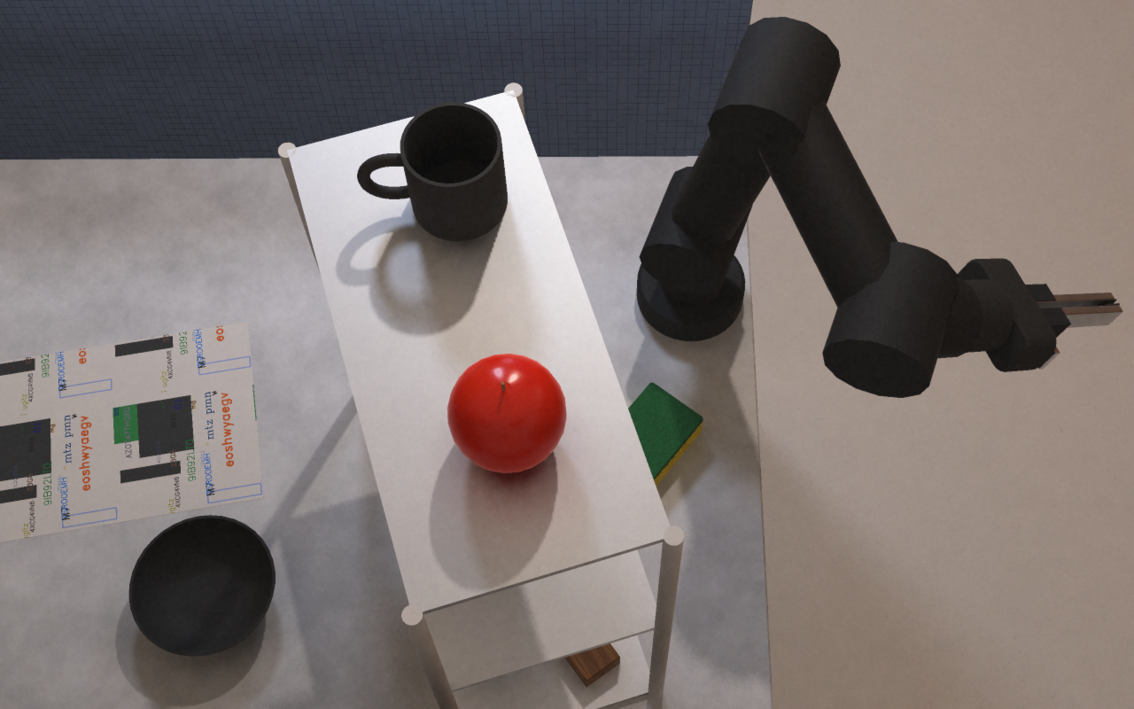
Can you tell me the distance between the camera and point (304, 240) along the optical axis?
1689mm

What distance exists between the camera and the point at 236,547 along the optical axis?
1510mm

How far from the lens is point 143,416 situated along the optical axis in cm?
159.5

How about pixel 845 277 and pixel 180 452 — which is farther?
pixel 180 452

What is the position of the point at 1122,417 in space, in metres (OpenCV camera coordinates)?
(0.957, 0.109, 2.576)

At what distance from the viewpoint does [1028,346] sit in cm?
126.2

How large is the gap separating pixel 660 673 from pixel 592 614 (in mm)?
143

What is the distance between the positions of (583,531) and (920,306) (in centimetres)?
34.6

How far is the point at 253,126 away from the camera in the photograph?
1.96 meters

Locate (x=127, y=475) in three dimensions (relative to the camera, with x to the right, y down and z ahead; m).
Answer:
(-0.460, 0.126, 1.565)

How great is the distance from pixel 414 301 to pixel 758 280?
5.383ft

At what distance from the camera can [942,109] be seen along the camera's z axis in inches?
113.10

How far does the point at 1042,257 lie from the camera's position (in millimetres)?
2722

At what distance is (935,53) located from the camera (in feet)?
9.62

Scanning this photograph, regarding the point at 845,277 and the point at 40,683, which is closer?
the point at 845,277

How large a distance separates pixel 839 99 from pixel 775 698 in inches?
46.24

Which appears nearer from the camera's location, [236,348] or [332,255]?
[332,255]
